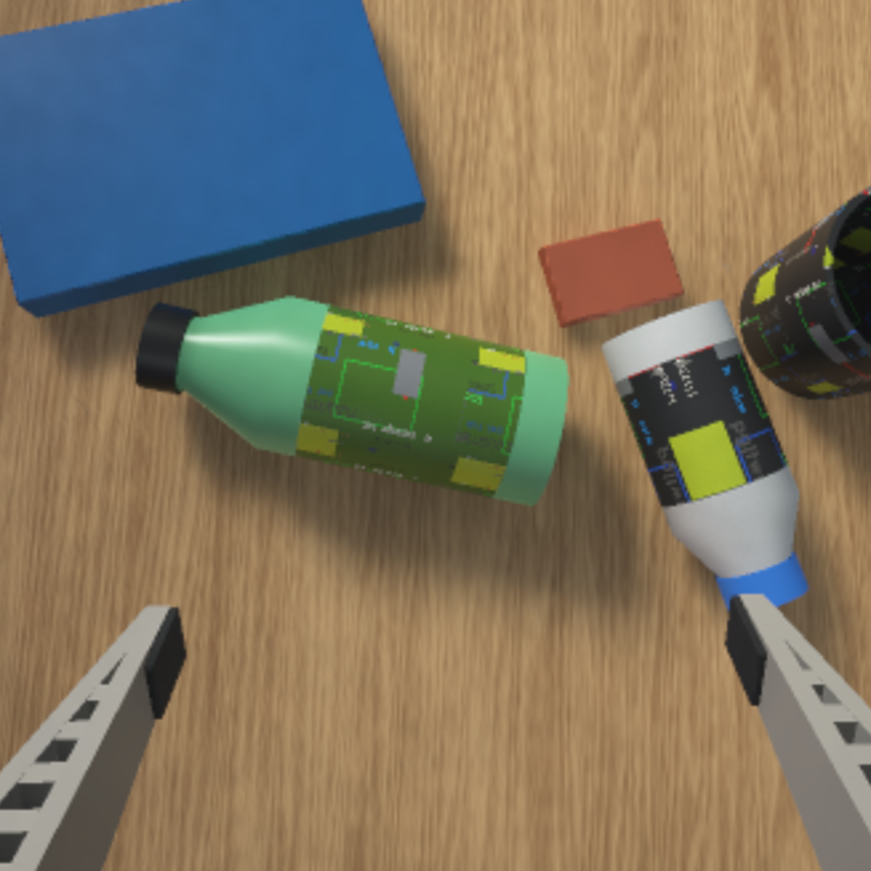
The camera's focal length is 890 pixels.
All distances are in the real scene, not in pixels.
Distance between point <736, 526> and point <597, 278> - 10.9 centimetres
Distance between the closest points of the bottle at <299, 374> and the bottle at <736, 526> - 2.0 centimetres
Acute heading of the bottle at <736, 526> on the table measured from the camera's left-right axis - 70 degrees
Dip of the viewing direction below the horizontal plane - 82 degrees
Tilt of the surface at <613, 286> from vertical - 90 degrees
